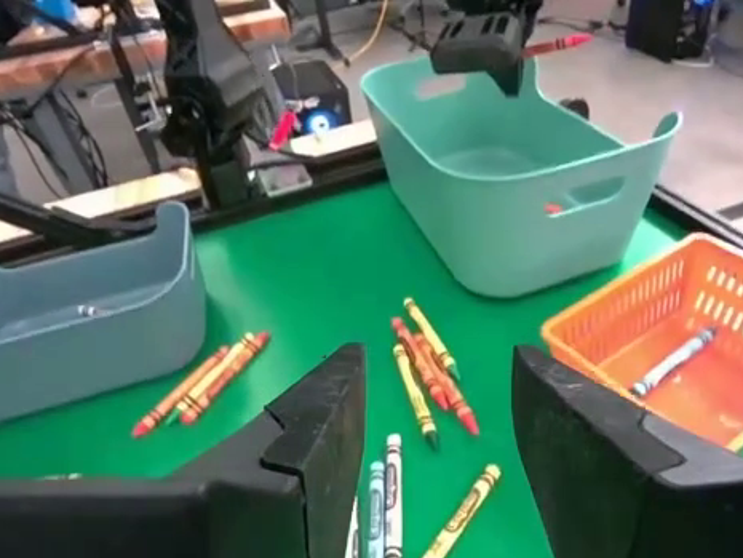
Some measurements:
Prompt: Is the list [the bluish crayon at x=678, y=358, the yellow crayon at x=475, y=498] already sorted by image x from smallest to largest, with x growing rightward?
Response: no

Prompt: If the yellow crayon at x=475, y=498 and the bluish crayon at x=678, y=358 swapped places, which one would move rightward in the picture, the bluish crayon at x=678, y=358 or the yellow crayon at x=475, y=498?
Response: the yellow crayon

